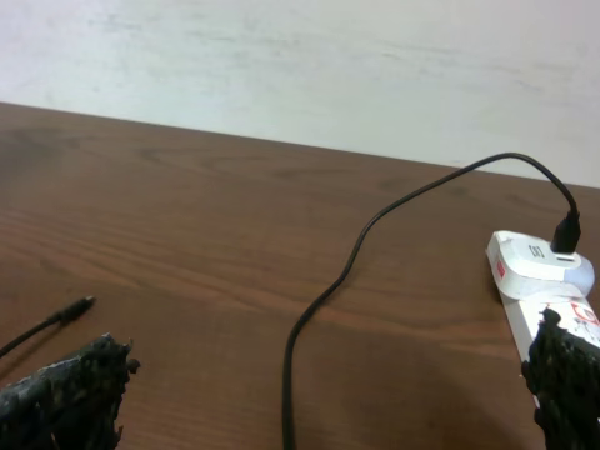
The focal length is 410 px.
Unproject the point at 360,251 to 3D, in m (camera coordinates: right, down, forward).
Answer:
(0.061, 0.027, 0.402)

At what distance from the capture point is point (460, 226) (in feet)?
1.468

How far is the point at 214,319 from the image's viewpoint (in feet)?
1.048

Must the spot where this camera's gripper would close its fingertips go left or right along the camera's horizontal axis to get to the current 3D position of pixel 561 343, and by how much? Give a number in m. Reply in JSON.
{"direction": "right", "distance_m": 0.051}

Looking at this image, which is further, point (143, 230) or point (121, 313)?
point (143, 230)

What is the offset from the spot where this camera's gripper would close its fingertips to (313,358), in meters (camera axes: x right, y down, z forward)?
(0.006, 0.061, 0.197)

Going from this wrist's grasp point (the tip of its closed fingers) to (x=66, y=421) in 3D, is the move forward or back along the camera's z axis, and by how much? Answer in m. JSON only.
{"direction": "back", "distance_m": 0.019}

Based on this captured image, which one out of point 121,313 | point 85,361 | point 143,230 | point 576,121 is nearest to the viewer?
point 85,361

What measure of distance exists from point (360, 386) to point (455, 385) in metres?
0.067

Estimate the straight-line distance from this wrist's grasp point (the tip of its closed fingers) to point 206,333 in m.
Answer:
0.230

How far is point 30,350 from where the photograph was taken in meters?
0.288

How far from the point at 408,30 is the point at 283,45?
16.6 cm

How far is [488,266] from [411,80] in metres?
0.281

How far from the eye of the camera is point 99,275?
1.168 ft

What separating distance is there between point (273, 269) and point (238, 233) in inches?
2.68

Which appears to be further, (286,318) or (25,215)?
(25,215)

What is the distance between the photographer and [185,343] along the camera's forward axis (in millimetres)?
299

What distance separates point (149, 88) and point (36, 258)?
1.125ft

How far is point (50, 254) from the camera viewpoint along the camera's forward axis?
1.239 feet

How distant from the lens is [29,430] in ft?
0.221

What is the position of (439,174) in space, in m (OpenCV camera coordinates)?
(0.195, -0.071, 0.557)

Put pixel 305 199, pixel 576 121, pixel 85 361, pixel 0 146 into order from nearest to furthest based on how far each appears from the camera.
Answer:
pixel 85 361 < pixel 305 199 < pixel 576 121 < pixel 0 146

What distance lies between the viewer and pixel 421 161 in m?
0.592

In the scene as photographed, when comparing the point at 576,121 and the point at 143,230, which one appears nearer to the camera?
the point at 143,230

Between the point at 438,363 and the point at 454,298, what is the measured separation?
0.077 metres

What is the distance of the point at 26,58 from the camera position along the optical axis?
0.635 m

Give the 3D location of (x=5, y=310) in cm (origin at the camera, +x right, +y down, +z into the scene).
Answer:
(-22.6, 6.6, 31.9)
